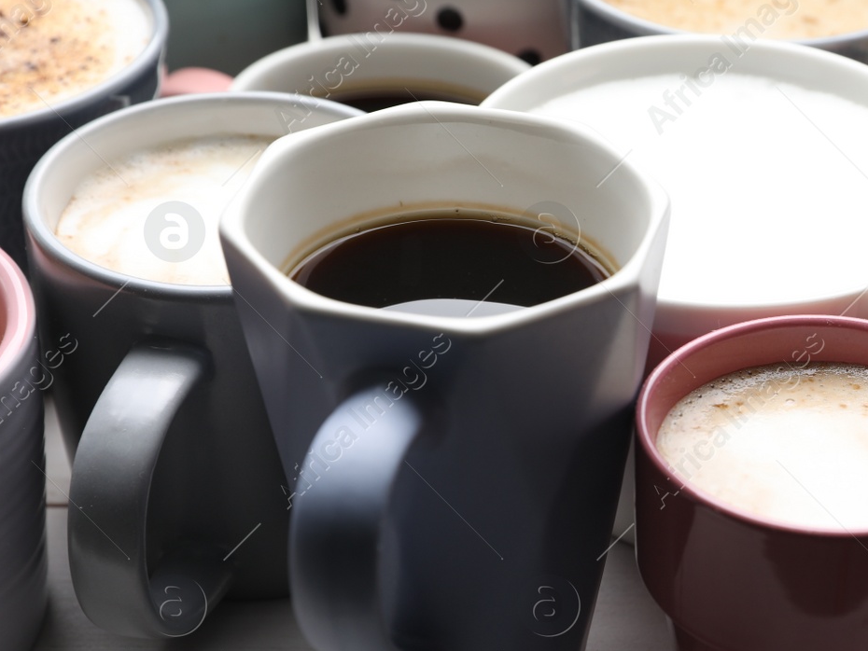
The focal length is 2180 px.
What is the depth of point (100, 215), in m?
0.528
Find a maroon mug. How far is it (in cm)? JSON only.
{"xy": [825, 598], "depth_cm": 44.6}
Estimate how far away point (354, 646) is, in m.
0.439
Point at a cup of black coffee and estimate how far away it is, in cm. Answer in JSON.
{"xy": [451, 402], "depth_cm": 43.6}
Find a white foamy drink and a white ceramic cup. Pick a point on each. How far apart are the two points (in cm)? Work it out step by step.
White foamy drink: at (764, 183), depth ≈ 54.3 cm
White ceramic cup: at (382, 68), depth ≈ 63.6 cm
Gap across the image ≈ 11.9 cm
Depth gap = 63.6 - 54.3 = 9.3 cm
Total distance = sqrt(gap across the image^2 + depth gap^2) = sqrt(11.9^2 + 9.3^2) = 15.1 cm
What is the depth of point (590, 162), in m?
0.479
